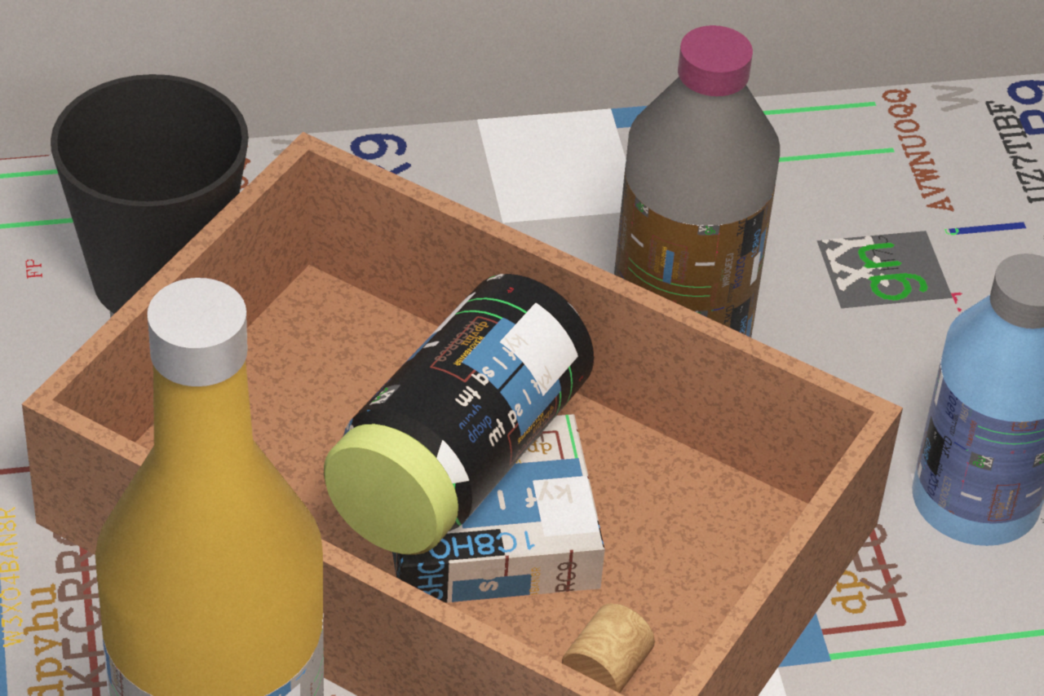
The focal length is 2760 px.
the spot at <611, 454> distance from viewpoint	121.0 centimetres
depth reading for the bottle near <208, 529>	88.4 centimetres
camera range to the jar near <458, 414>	110.7 centimetres
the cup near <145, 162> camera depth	126.8 centimetres
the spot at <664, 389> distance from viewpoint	120.1 centimetres
